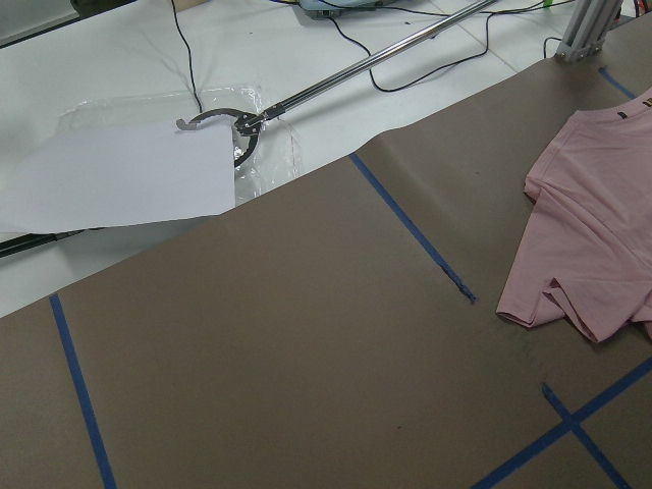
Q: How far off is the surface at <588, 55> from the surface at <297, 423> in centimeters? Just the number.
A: 68.0
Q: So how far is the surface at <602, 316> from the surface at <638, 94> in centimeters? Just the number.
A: 37.4
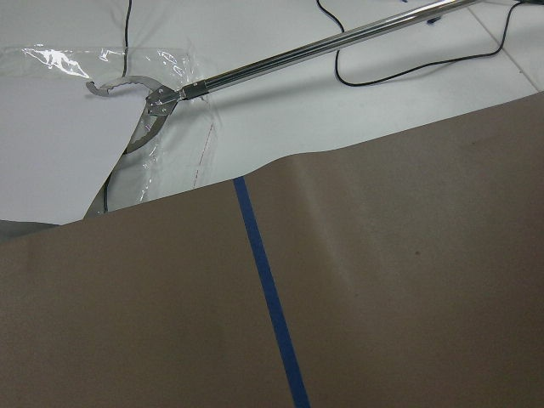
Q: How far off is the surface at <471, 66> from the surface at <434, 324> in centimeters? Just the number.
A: 41.8
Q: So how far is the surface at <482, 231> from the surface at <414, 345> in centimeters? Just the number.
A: 11.1
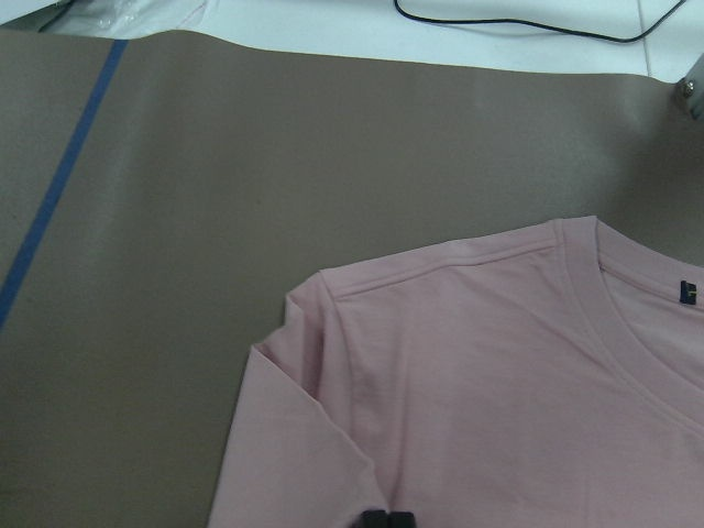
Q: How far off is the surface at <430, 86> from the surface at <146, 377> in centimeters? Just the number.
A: 23.9
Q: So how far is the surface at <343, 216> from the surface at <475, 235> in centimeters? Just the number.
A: 7.4
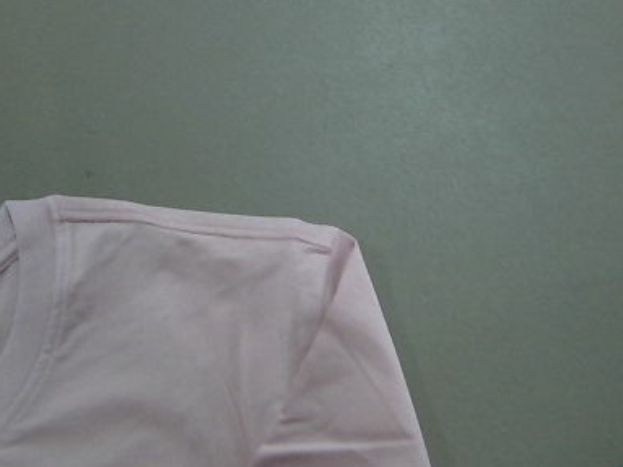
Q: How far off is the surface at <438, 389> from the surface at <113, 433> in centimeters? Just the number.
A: 12.5
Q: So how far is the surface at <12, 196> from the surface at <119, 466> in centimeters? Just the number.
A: 12.5
